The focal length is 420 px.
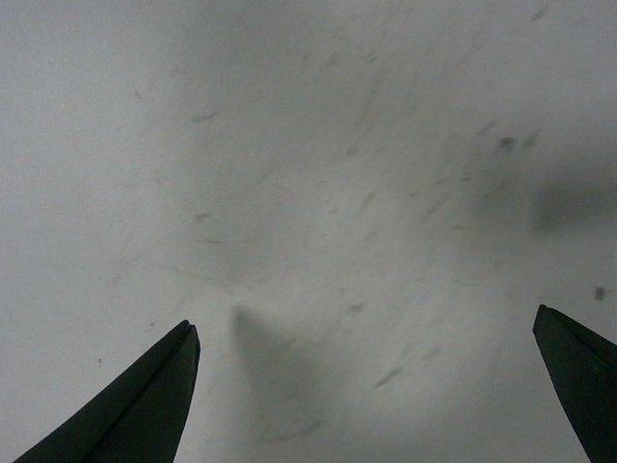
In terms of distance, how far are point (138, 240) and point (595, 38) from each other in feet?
0.433

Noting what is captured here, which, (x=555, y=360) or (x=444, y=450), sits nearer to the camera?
(x=555, y=360)

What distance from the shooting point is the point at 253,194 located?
111 millimetres

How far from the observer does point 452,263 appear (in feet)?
0.379

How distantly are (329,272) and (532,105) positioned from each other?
7.0 cm

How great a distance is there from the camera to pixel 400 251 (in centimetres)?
11.4

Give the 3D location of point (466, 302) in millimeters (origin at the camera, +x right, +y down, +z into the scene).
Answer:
(45, 20, 118)

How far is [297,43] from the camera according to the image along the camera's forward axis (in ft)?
0.342

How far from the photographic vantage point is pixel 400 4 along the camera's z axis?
0.339 ft

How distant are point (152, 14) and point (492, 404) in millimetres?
144

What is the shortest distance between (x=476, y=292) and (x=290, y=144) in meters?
0.066

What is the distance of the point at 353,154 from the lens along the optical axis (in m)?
0.109

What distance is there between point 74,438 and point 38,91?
0.088 m

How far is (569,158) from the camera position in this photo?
0.111 meters

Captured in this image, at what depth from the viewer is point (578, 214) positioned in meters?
0.114

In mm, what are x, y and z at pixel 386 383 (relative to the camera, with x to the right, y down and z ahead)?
(23, 45, 122)

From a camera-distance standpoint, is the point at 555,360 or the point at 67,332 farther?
the point at 67,332

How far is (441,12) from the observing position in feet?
0.341

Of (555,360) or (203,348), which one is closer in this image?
(555,360)

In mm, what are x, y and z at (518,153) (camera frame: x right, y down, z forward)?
(57, -21, 111)
